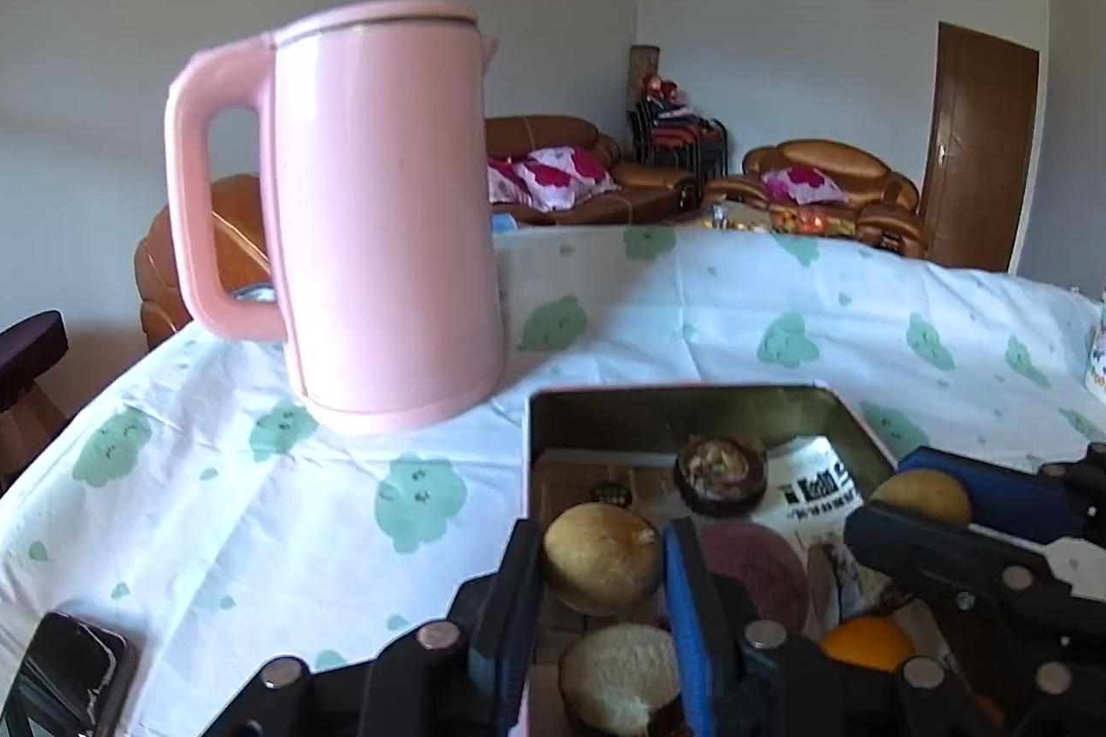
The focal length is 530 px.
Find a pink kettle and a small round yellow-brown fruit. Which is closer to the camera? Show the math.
Pink kettle: at (366, 98), depth ~ 19.9 cm
Small round yellow-brown fruit: at (601, 558), depth ~ 10.5 cm
Comparison: 10.5 < 19.9
Answer: small round yellow-brown fruit
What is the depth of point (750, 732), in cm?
6.6
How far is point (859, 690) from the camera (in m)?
0.067
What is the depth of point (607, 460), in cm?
25.1
